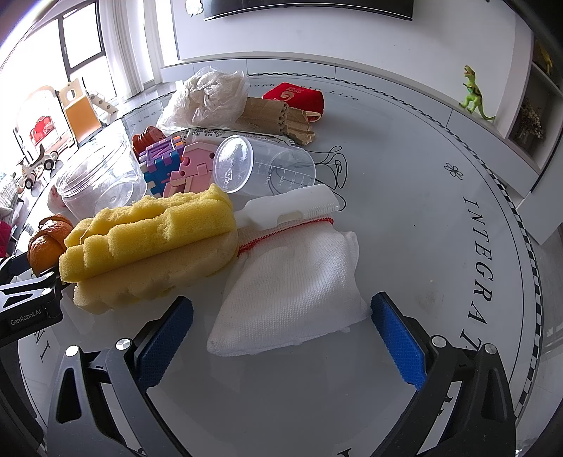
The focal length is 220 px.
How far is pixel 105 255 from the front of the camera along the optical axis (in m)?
0.070

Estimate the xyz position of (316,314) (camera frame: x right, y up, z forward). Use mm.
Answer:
(14, -31, 85)

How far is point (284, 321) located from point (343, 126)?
0.244 meters

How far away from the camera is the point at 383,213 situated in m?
0.151

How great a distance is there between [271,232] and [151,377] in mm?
88

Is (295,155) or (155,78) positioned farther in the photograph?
(155,78)

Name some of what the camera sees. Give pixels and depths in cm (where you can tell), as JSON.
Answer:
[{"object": "white cloth", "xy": [295, 288], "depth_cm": 9.0}, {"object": "red pouch", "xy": [295, 100], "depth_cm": 21.6}, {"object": "clear measuring cup", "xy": [264, 165]}, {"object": "yellow sponge", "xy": [147, 239], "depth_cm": 7.7}]

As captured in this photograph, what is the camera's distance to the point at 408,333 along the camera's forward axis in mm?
71

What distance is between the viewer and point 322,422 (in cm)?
7.5

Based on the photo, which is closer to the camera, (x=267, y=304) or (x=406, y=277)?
(x=267, y=304)

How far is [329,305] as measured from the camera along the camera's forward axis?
86 millimetres

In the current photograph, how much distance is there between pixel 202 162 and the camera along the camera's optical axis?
134 mm

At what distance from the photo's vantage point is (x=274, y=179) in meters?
0.128

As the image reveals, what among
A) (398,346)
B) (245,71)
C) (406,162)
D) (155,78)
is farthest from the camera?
(155,78)

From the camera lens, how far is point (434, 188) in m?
0.172

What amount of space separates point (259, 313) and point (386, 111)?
0.362 m

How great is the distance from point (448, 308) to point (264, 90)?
1.349ft

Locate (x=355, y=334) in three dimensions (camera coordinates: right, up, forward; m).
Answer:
(0.039, -0.051, 0.101)
